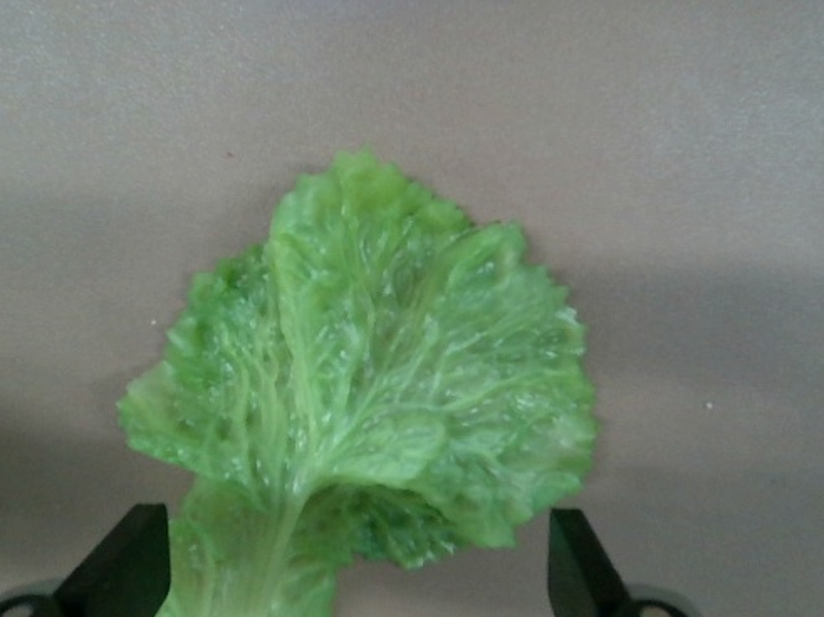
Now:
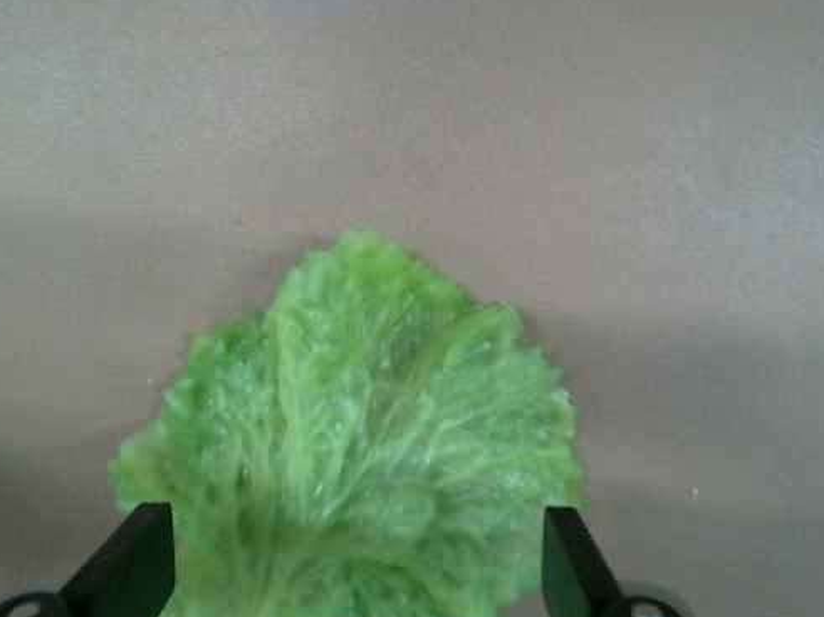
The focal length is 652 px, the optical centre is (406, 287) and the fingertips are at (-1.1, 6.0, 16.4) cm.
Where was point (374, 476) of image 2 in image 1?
[382, 402]
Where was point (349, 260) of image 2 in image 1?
[344, 184]
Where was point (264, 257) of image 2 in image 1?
[259, 189]
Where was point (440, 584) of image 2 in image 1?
[455, 507]
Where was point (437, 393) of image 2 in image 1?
[441, 316]
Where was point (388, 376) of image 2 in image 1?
[391, 303]
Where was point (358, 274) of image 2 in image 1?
[353, 198]
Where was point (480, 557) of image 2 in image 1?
[493, 478]
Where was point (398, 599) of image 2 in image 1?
[415, 524]
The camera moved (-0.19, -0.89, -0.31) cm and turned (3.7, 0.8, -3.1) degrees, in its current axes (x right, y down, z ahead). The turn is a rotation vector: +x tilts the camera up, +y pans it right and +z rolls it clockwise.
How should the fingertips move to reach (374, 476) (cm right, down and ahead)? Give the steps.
Match in image 1: (382, 402)
Lens distortion: small
Corrected for the turn = (382, 402) rotated by (-3.7, -0.8, 3.1) degrees = (365, 444)
Disparity in y = 444 − 476 = -32 px
Pixels from centre = 444 − 287 = 157 px
Depth = (focal length × move down − pixels from centre × move ahead) ÷ disparity = (652 × (-0.89) − 157 × (-0.31)) ÷ (-32) = (-580.28 − (-48.67)) ÷ (-32) = -531.61 ÷ (-32) = 16.6 cm
Right of the camera = (x − centre x) × depth ÷ focal length = (374 − 406) × 16.6 ÷ 652 = -0.8 cm
Down from the camera = (y − centre y) × depth ÷ focal length = (476 − 287) × 16.6 ÷ 652 = 4.8 cm
From the fingertips = (right, down, depth) − fingertips = (-0.8, 4.8, 16.6) − (-1.1, 6.0, 16.4) = (0.3, -1.2, 0.2) cm
Is that point where the fingertips would close? maybe
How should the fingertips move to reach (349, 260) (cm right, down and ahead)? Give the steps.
Match in image 1: (344, 184)
Lens distortion: small
Corrected for the turn = (344, 184) rotated by (-3.7, -0.8, 3.1) degrees = (340, 223)
Disparity in y = 223 − 260 = -37 px
Pixels from centre = 223 − 287 = -64 px
Depth = (focal length × move down − pixels from centre × move ahead) ÷ disparity = (652 × (-0.89) − (-64) × (-0.31)) ÷ (-37) = (-580.28 − 19.84) ÷ (-37) = -600.12 ÷ (-37) = 16.2 cm
Right of the camera = (x − centre x) × depth ÷ focal length = (349 − 406) × 16.2 ÷ 652 = -1.4 cm
Down from the camera = (y − centre y) × depth ÷ focal length = (260 − 287) × 16.2 ÷ 652 = -0.7 cm
From the fingertips = (right, down, depth) − fingertips = (-1.4, -0.7, 16.2) − (-1.1, 6.0, 16.4) = (-0.3, -6.7, -0.2) cm
Is that point where the fingertips would close? no
